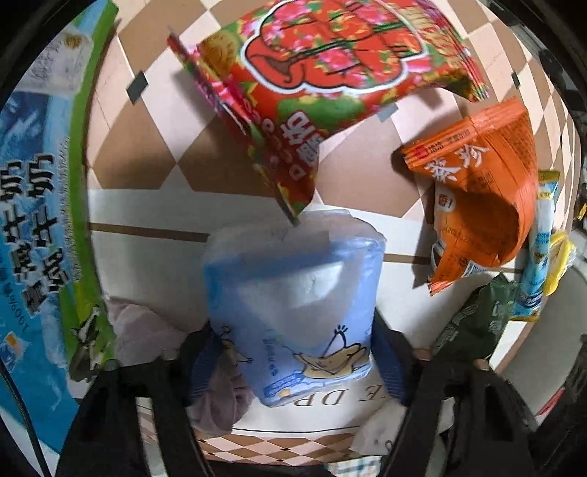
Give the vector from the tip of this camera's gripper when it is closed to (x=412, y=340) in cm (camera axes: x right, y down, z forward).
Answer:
(8.6, 3.3, 0.8)

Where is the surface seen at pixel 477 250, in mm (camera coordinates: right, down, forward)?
(87, 1, 81)

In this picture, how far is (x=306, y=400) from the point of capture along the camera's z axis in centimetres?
15.9

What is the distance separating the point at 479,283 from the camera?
12.3 centimetres

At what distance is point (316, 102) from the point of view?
0.182ft

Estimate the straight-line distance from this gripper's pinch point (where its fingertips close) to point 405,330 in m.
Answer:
0.079

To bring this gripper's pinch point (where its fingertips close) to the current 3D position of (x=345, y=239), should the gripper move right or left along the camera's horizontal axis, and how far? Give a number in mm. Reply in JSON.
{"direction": "right", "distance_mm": 18}

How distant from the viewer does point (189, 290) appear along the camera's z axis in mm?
112

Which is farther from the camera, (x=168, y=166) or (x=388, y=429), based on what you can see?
(x=388, y=429)

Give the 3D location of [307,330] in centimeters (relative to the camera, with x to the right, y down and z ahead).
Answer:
(0.5, 3.5, 9.1)

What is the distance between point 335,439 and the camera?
210mm

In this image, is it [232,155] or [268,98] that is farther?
[232,155]

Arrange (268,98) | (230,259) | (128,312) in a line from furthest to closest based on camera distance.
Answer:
(128,312) > (230,259) > (268,98)

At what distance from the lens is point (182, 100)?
7.6cm

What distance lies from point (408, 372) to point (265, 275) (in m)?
0.067

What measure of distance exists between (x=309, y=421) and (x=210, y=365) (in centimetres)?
16.1

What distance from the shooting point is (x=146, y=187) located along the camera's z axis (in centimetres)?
9.0

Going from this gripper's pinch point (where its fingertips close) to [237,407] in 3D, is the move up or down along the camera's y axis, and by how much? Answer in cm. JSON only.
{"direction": "down", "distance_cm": 6.8}

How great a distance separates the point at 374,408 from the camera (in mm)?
178

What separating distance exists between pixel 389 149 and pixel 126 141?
128 mm

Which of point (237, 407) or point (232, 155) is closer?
point (232, 155)

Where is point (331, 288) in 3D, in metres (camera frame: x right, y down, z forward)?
(0.014, 0.015, 0.084)

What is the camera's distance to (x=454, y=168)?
0.242 ft

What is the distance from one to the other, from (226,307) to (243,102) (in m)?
0.076

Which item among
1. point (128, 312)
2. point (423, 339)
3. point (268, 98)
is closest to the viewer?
point (268, 98)

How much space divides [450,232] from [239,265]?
98mm

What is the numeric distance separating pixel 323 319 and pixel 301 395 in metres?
0.053
